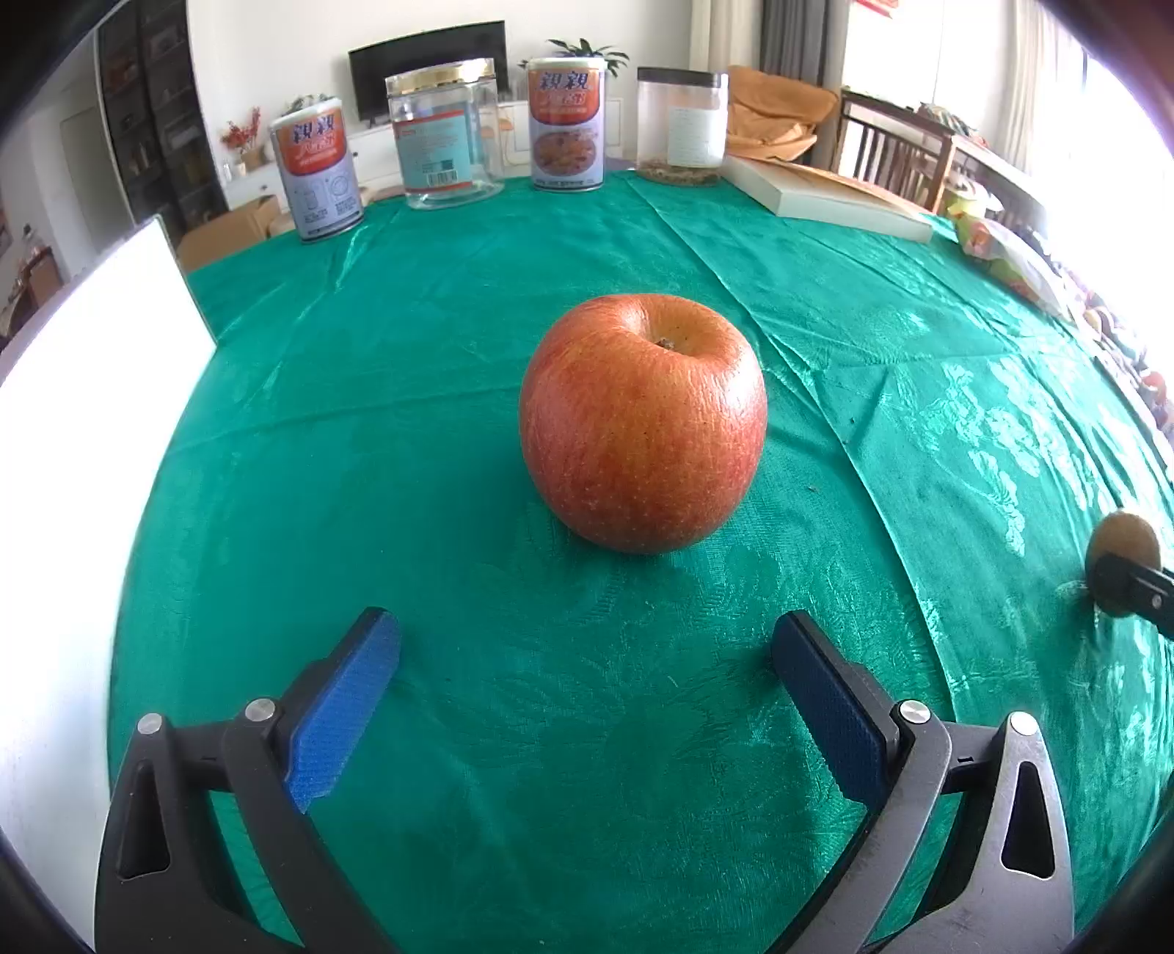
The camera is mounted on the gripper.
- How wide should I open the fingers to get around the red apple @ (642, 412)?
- around 58 mm
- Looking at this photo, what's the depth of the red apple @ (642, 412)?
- around 88 mm
